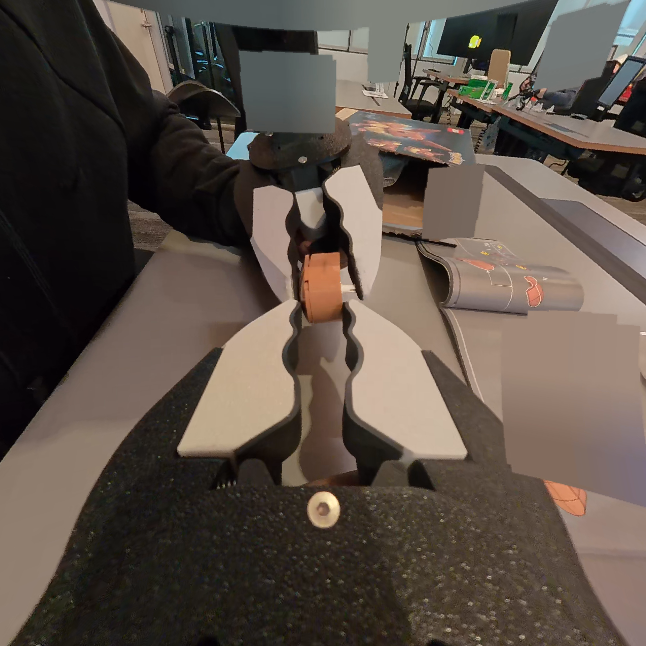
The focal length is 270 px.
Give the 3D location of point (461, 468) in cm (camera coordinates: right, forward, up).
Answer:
(3.1, 6.1, -3.3)

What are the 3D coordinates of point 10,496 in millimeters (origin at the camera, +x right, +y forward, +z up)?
(-168, 146, -93)

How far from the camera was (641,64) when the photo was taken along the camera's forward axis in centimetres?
206.3

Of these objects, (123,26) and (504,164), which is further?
(123,26)

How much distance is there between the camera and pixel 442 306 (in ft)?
0.896

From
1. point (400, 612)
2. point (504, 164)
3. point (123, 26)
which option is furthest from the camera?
point (123, 26)

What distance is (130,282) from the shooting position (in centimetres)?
26.5

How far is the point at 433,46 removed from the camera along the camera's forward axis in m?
4.717

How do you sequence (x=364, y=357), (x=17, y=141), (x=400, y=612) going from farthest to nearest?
(x=17, y=141) → (x=364, y=357) → (x=400, y=612)

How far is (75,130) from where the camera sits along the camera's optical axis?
189 mm

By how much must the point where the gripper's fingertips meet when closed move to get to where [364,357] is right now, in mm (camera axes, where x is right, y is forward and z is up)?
(14, -53, -21)

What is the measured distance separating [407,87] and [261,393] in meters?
4.729

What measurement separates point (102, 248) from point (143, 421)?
0.216m

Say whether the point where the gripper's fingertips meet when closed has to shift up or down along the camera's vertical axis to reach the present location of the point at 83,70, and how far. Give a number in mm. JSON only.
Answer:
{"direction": "up", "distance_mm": 171}

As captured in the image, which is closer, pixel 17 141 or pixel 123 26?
pixel 17 141

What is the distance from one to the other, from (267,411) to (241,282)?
232 mm

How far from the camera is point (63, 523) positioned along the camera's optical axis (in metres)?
0.140

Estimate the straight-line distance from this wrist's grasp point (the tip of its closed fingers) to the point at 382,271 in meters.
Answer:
0.193

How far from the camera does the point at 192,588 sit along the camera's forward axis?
4.1 cm

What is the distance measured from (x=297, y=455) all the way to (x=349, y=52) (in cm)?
682.7

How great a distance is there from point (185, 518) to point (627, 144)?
9.378 ft

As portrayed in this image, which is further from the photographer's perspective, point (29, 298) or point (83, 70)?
point (83, 70)

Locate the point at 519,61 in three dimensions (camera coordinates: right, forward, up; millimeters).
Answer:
(3356, 4625, 4464)

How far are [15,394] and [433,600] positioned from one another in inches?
9.19

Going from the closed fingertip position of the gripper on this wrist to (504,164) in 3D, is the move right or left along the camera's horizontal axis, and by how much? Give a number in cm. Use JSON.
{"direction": "right", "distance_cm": 44.4}

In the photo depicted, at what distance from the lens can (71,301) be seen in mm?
194

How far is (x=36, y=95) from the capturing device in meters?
0.160
